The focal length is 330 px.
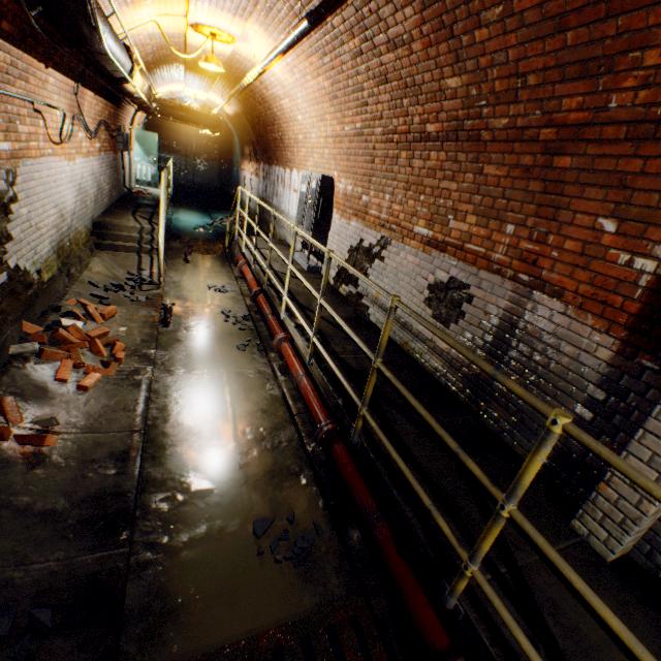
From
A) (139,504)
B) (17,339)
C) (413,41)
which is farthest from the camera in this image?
(17,339)

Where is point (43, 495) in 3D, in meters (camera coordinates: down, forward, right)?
(1.32, 2.64, -2.29)

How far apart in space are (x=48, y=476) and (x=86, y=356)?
74.6 inches

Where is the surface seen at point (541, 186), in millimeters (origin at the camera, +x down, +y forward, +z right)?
(-1172, 2689, 1719)

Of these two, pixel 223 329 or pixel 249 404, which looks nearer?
pixel 249 404

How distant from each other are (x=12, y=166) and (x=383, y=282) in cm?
474

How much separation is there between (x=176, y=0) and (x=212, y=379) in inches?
224

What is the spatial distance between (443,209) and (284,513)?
142 inches

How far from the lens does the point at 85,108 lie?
6.32 metres

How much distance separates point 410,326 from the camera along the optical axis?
4.39m

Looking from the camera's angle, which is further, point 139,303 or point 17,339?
point 139,303

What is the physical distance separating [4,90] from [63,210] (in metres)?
2.34

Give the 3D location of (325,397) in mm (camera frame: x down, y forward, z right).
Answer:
(813, 4031, -57)

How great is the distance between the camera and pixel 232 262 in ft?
31.5

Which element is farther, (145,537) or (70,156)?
(70,156)

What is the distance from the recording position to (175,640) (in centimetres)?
216

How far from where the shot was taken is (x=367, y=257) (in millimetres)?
5340

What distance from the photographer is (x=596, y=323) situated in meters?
2.41

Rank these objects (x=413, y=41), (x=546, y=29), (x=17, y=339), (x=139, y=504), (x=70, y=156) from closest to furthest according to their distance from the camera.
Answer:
(x=546, y=29)
(x=139, y=504)
(x=413, y=41)
(x=17, y=339)
(x=70, y=156)

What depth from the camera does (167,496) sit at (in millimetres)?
3039

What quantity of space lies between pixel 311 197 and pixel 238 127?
34.5ft

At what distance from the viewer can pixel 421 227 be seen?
4.14 m

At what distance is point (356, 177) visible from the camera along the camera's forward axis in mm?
5590
